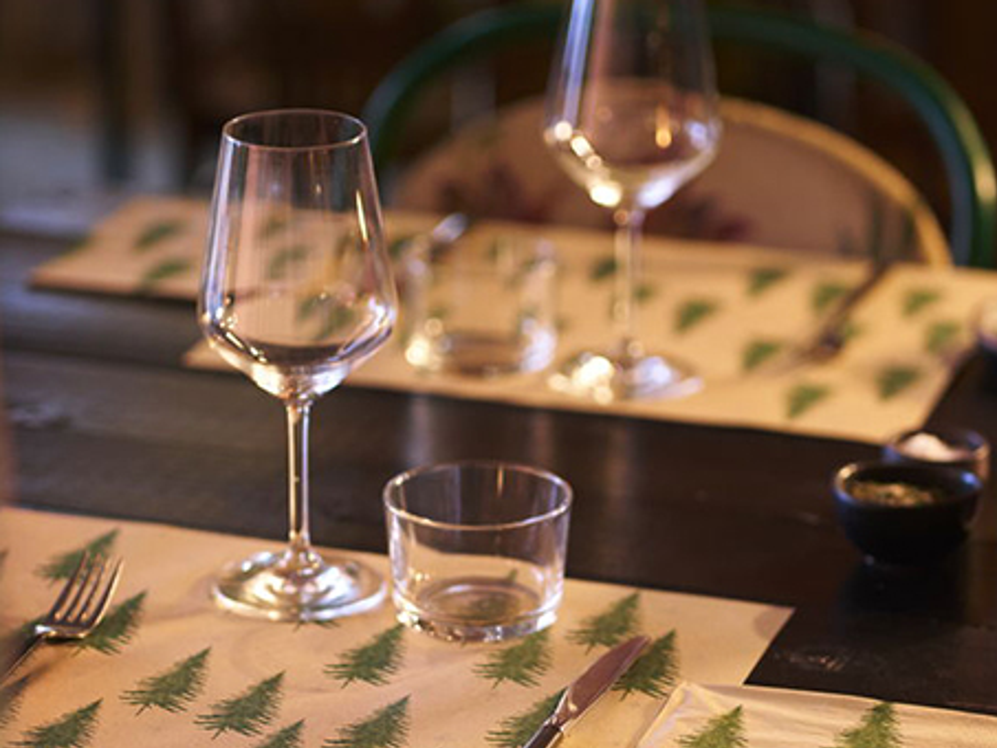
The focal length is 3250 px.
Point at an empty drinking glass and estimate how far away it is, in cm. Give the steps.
Position in the image: (476, 548)
Opposite edges: (388, 535), (564, 559)
Apparent span = √((564 − 388)² + (559 − 535)²) = 178 px
True span ≈ 8.0 cm
Depth = focal length × true span ÷ apparent span = 3250 × 8.0 ÷ 178 = 146.1 cm
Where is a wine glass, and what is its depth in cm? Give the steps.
Position in the image: (296, 317)
Opposite edges: (296, 111), (300, 617)
Apparent span = √((300 − 296)² + (617 − 111)²) = 506 px
True span ≈ 22.1 cm
Depth = focal length × true span ÷ apparent span = 3250 × 22.1 ÷ 506 = 141.9 cm
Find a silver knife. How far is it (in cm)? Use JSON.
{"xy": [551, 735], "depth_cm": 133.0}
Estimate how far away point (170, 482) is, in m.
1.612
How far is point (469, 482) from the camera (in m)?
1.483
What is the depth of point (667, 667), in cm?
140.7
